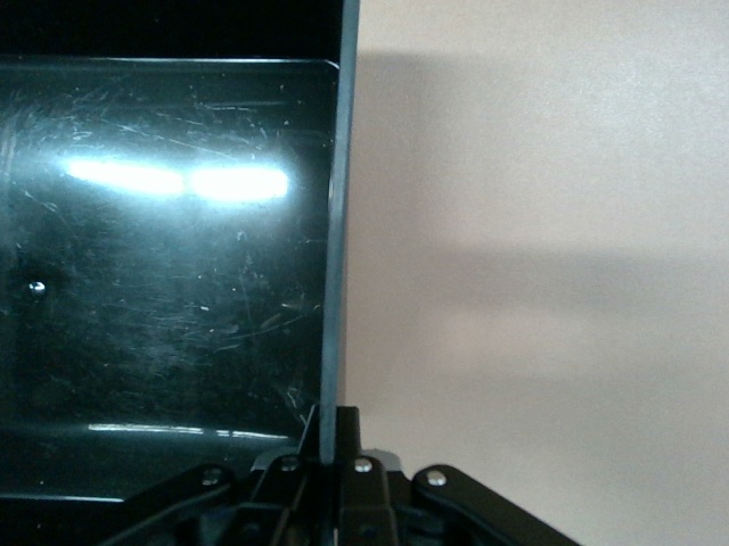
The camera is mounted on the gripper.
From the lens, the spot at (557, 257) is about 22.1 centimeters away.
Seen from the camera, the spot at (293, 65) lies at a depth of 20.3 centimeters.
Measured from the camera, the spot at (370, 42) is 20.1 centimeters away.
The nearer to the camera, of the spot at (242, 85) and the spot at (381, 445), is the spot at (242, 85).
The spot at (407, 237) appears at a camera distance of 22.0 centimeters.
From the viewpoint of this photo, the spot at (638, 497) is 25.1 centimeters away.
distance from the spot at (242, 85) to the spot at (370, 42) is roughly 6.3 centimeters
